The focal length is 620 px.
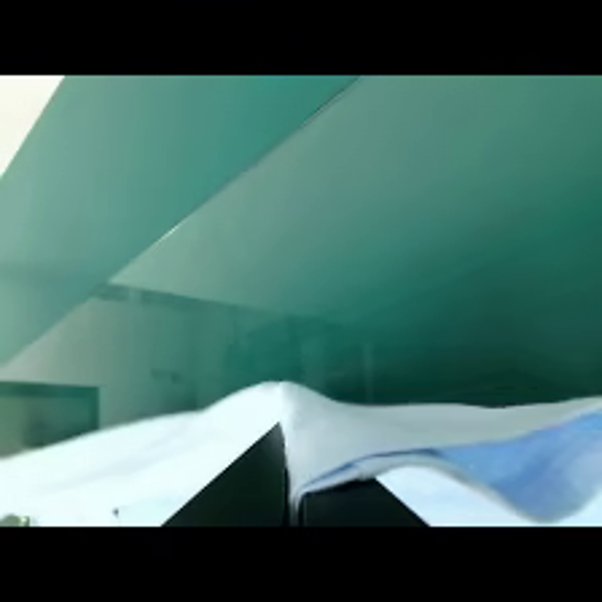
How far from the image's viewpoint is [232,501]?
117mm

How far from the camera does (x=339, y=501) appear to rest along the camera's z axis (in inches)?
4.55
